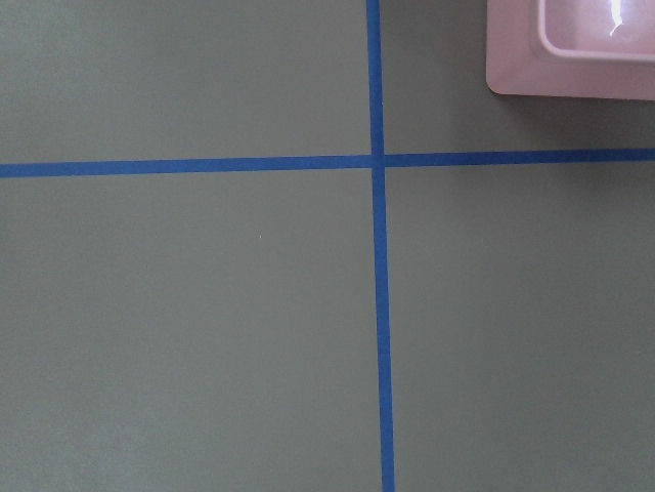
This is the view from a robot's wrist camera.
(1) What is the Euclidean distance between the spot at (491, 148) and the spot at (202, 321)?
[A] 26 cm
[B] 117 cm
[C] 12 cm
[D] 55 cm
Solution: A
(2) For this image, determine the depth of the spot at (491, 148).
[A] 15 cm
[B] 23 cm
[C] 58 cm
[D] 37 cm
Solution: D
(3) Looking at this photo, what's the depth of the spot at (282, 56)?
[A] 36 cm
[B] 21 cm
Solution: A
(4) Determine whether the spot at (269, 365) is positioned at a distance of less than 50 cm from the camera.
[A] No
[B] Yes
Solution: B
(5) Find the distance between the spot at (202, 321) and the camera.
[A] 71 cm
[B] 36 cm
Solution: B
